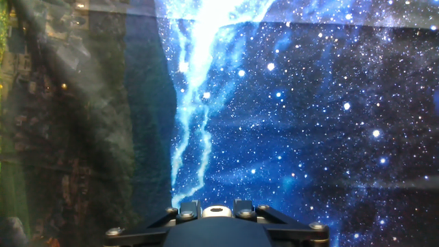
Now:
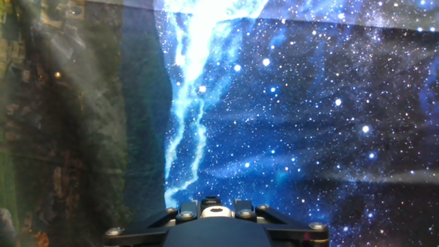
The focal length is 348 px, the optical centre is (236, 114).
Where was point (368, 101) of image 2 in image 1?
[378, 104]
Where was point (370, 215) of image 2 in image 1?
[382, 221]
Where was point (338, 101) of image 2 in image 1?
[347, 105]
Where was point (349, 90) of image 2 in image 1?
[358, 94]
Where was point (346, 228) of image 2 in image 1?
[356, 235]
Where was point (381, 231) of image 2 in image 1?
[394, 238]
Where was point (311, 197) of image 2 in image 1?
[320, 204]
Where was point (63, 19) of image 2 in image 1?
[68, 30]
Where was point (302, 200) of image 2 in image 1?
[311, 207]
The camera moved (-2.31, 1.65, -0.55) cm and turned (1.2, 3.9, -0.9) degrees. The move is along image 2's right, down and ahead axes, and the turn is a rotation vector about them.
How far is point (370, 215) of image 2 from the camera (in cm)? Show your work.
Same point in image 1: (382, 221)
Lens distortion: small
With the camera's turn undone = (382, 221) rotated by (-1.2, -3.9, 0.9) degrees = (354, 228)
Disparity in x = 354 - 370 = -16 px
Pixels from centre = 354 - 236 = 118 px
Depth = (focal length * move right - pixels from centre * move ahead) / disparity = (348 * (-2.31) - 118 * (-0.55)) / (-16) = (-803.88 - (-64.9)) / (-16) = -738.98 / (-16) = 46.2 cm
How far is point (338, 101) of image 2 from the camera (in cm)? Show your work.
Same point in image 1: (347, 105)
Lens distortion: small
With the camera's turn undone = (347, 105) rotated by (-1.2, -3.9, 0.9) degrees = (321, 114)
Disparity in x = 321 - 338 = -17 px
Pixels from centre = 321 - 236 = 85 px
Depth = (focal length * move right - pixels from centre * move ahead) / disparity = (348 * (-2.31) - 85 * (-0.55)) / (-17) = (-803.88 - (-46.75)) / (-17) = -757.13 / (-17) = 44.5 cm
